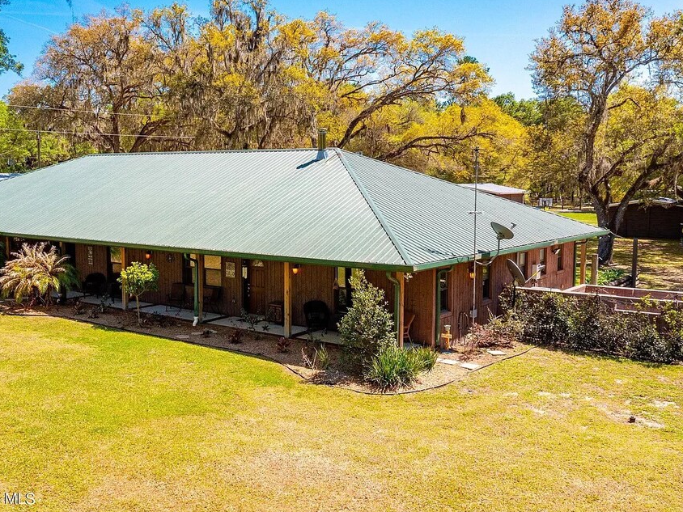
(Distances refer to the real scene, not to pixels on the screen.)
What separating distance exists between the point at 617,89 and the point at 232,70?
19.6 m

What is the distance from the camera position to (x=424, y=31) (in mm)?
31391

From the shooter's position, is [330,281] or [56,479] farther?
[330,281]

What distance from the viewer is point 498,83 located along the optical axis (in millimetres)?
32752

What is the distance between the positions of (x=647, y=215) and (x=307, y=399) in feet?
127

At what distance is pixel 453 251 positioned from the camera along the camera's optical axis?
12.4m

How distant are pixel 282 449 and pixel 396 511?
2.02 metres

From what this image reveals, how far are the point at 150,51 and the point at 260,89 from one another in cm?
871

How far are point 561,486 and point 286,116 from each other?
2681 centimetres

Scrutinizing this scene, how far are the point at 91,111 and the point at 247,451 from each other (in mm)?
32140

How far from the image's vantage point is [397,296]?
456 inches

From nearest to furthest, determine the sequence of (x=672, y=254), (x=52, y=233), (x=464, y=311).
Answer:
(x=464, y=311) < (x=52, y=233) < (x=672, y=254)

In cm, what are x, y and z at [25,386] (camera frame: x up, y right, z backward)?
(-233, -565, -995)

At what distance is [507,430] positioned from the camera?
8611mm

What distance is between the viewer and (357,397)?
9.98 metres

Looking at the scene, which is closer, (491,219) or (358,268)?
(358,268)

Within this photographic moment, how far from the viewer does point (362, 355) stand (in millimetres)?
11201

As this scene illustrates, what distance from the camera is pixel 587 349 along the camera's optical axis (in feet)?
43.0

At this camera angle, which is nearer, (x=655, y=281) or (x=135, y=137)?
(x=655, y=281)

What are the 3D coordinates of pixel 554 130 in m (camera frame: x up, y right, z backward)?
(6.25, 10.54, -29.99)

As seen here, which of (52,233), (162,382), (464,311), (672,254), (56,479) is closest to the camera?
(56,479)

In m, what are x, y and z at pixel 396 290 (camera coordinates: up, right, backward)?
(-0.69, 1.06, -11.65)

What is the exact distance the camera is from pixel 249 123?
31.0 metres
